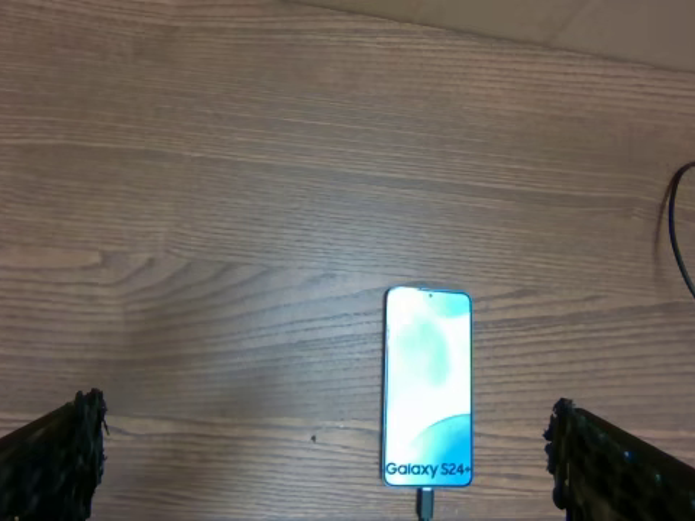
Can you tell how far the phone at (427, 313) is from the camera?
roughly 39.4 cm
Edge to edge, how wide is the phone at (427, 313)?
roughly 7.3 cm
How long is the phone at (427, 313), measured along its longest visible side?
roughly 15.6 cm
